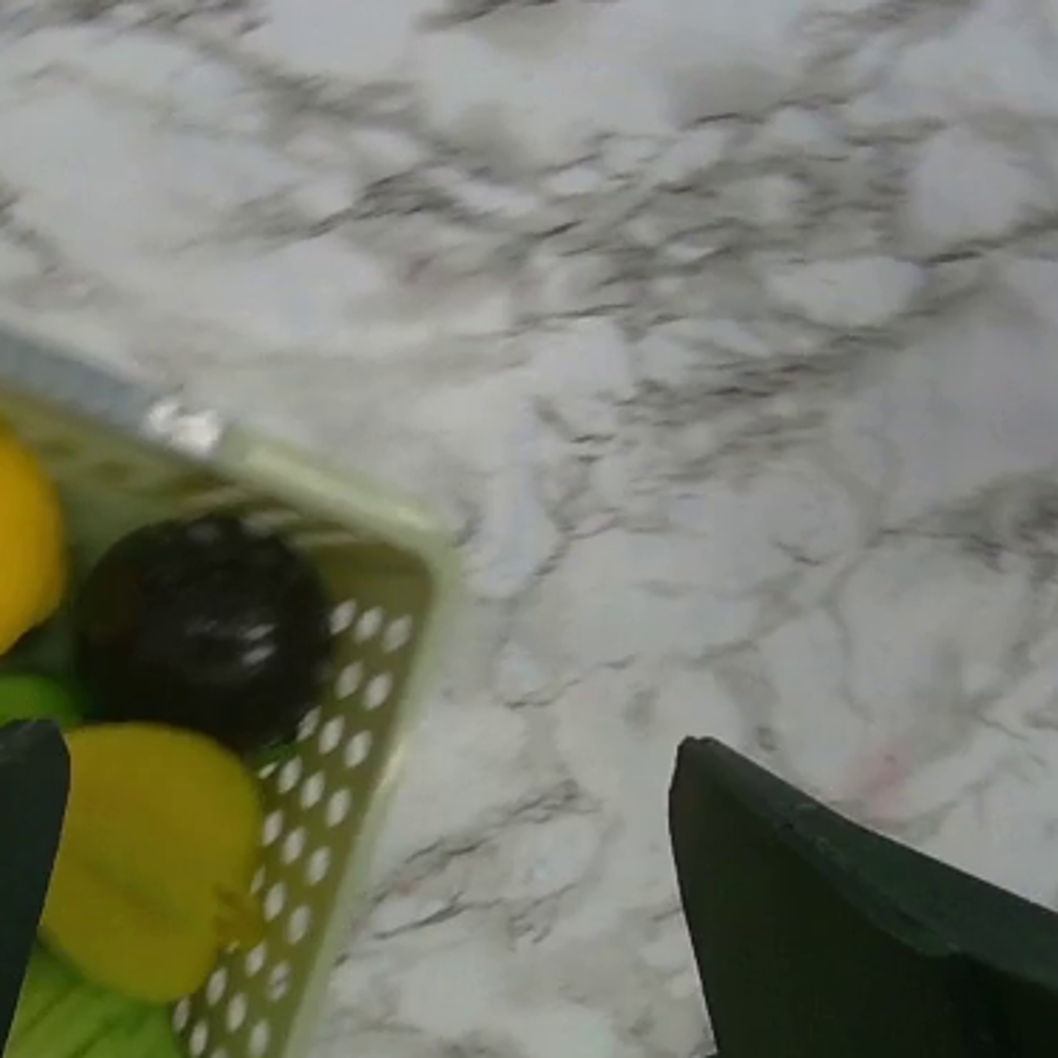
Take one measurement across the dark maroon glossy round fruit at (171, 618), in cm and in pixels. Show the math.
Physical size ≈ 6.1 cm
Endpoints: (80, 595), (326, 658)
Size in the image = √((326 - 80)² + (658 - 595)²) = 254 px
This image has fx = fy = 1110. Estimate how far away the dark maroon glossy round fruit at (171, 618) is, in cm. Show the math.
Depth = focal length × physical size / size in the image = 1110 × 6.1 / 254 = 26.7 cm
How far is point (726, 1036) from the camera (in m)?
0.12
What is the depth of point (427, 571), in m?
0.26
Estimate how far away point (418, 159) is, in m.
0.33
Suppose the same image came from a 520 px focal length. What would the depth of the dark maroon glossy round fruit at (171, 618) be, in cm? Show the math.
Depth = focal length × physical size / size in the image = 520 × 6.1 / 254 = 12.5 cm
